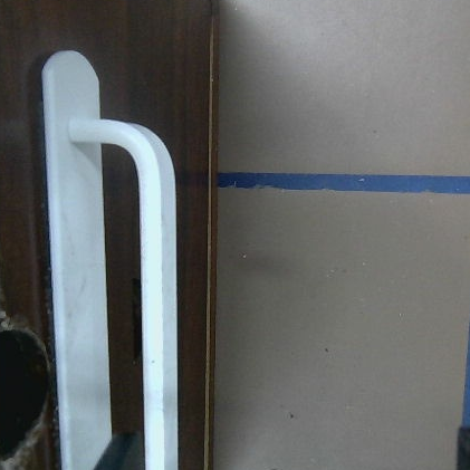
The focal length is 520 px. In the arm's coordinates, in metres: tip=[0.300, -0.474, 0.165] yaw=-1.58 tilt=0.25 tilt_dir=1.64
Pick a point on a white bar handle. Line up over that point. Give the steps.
White bar handle: pixel (75, 131)
Spot straight below the gripper: (345, 316)
Gap right in the image: about -0.070 m
Gap up in the image: about 0.097 m
Image right, in the arm's axes = (cos(yaw), sin(yaw)) = (cos(-1.58), sin(-1.58)) = (-0.009, -1.000)
Image up, in the arm's axes = (-sin(yaw), cos(yaw)) = (1.000, -0.009)
Move = gap right * image right + gap up * image up = -0.070 * (-0.009, -1.000) + 0.097 * (1.000, -0.009) = (0.098, 0.069) m
Target = tip + move = (0.300, -0.474) + (0.098, 0.069) = (0.398, -0.405) m
Distance to move = sqrt(0.098^2 + 0.069^2) = 0.120 m
Lined up to begin with (within 0.02 m)? 0.120 >= 0.02, so no
